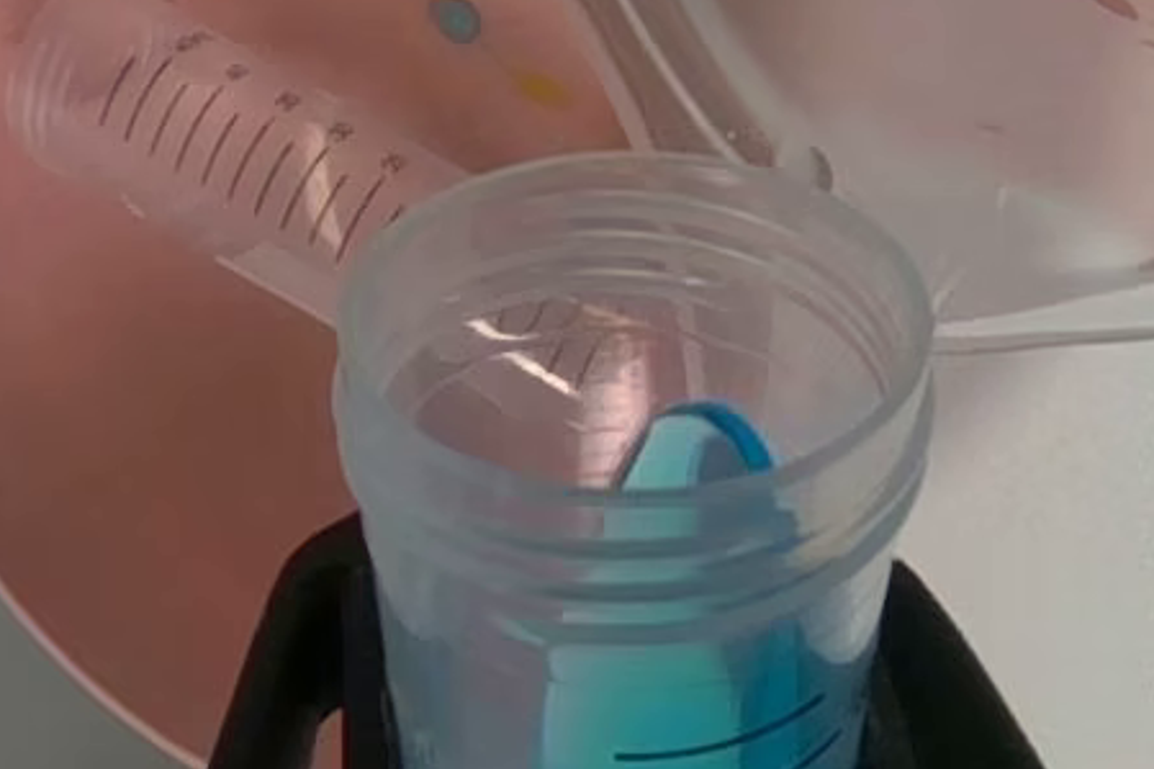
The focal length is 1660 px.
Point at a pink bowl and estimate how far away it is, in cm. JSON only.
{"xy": [98, 379], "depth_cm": 28.2}
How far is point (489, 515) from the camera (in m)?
0.094
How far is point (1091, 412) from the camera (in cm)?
23.8
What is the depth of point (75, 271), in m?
0.277
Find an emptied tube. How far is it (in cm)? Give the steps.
Position in the image: (155, 109)
Edges: (170, 231), (266, 63)
Size in pixels = sqrt((266 - 170)^2 + (231 - 63)^2) = 193 px
True size: about 2.8 cm
Distance = focal length * true size / size in pixels = 1660 * 2.8 / 193 = 24.1 cm
